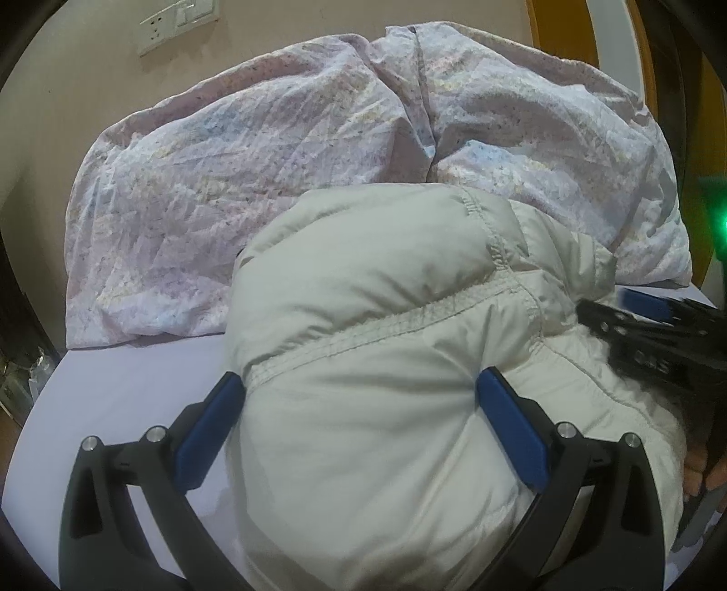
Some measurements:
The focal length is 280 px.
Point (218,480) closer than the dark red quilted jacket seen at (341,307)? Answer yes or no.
The camera can't see the dark red quilted jacket from here.
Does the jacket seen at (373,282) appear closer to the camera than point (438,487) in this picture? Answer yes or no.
No.
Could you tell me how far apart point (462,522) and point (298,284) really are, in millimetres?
109 mm.
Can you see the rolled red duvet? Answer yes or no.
No.
